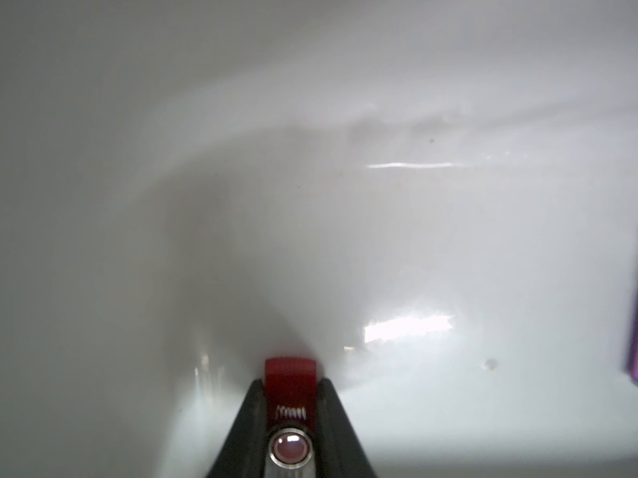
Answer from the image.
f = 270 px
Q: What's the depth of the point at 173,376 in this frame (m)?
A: 0.097 m or so.
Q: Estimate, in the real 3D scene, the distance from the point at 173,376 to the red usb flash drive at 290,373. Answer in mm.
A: About 46 mm apart.
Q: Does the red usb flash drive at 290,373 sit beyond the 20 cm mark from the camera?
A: no
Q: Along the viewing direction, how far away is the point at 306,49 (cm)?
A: 7.2 cm.
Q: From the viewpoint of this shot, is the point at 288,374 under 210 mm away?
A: yes
